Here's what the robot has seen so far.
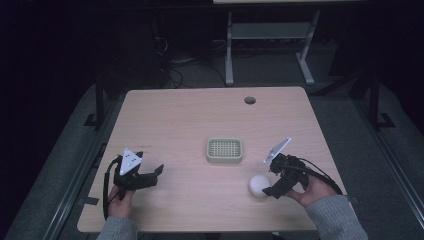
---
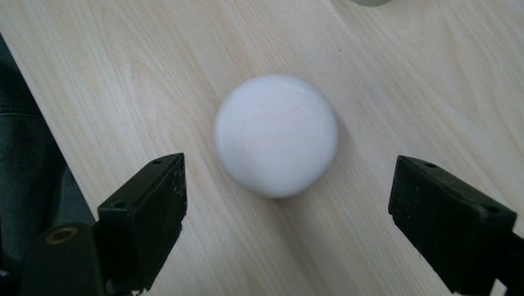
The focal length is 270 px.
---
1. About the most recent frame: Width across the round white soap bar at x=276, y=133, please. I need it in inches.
2.4 inches
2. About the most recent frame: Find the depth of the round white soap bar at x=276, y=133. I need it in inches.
5.2 inches
